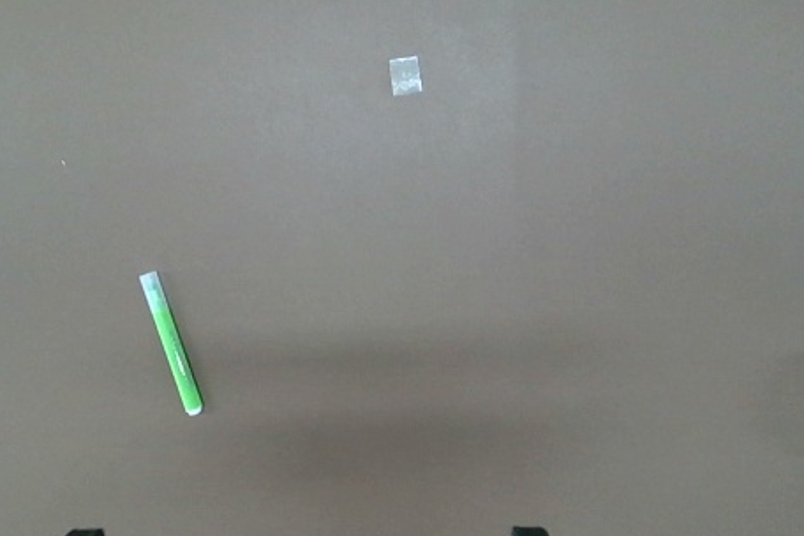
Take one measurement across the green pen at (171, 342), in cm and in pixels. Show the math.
Real size ≈ 13.0 cm
Opposite edges: (147, 273), (196, 413)
Size in pixels = √((196 - 147)² + (413 - 273)²) = 148 px
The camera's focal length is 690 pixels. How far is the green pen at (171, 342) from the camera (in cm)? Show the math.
Distance = focal length · real size / size in pixels = 690 · 13.0 / 148 = 60.6 cm
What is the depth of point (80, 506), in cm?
63.4
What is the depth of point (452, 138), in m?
0.561
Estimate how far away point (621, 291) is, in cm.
57.6
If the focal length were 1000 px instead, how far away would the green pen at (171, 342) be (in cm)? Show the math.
Distance = focal length · real size / size in pixels = 1000 · 13.0 / 148 = 87.8 cm
